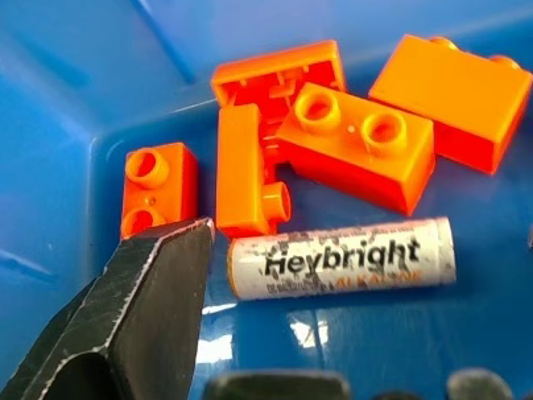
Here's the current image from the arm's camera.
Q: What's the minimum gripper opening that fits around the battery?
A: My estimate is 1.4cm.
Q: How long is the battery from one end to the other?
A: 5.4cm.
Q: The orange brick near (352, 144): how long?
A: Maybe 3.9cm.
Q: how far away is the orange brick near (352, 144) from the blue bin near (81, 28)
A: 7.4cm or so.
